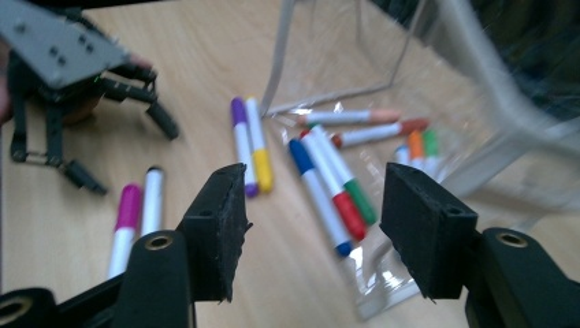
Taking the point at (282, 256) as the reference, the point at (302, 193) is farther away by 4.1 cm.
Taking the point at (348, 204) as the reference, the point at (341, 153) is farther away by 5.8 cm.
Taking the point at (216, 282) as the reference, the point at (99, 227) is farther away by 18.4 cm.
